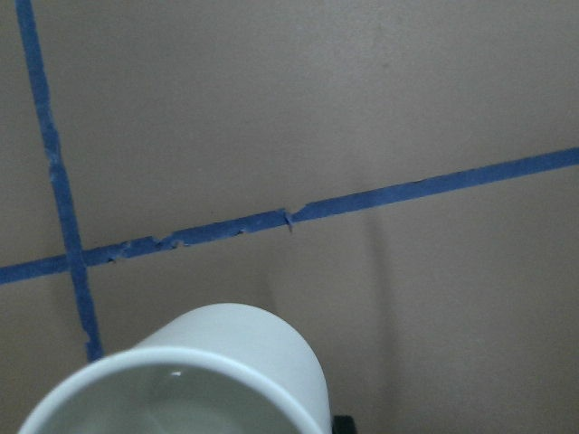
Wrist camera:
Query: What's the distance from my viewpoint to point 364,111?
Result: 244 millimetres
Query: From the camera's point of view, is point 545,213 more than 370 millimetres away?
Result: No
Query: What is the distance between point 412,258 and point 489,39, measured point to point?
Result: 136 millimetres
